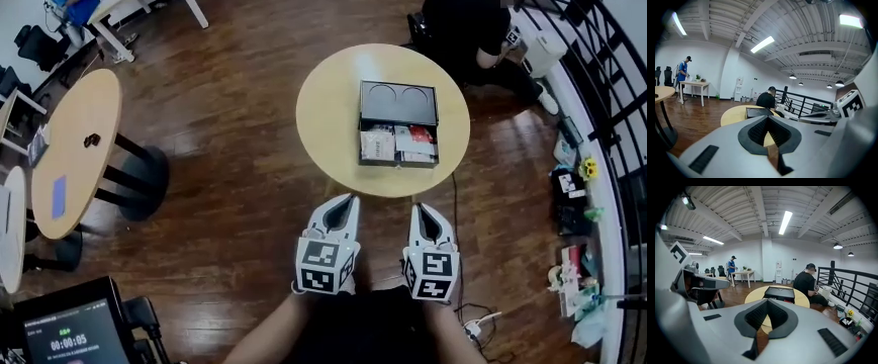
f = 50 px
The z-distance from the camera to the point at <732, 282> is 241 centimetres.
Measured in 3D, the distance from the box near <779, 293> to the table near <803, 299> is 23 centimetres.
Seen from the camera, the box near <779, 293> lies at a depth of 42 centimetres.
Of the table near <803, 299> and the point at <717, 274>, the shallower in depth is the table near <803, 299>.
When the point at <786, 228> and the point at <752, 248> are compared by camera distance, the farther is the point at <752, 248>.
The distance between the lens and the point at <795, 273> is 294 centimetres.
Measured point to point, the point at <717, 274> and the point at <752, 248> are 372 centimetres apart.
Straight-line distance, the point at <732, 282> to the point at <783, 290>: 274 centimetres.
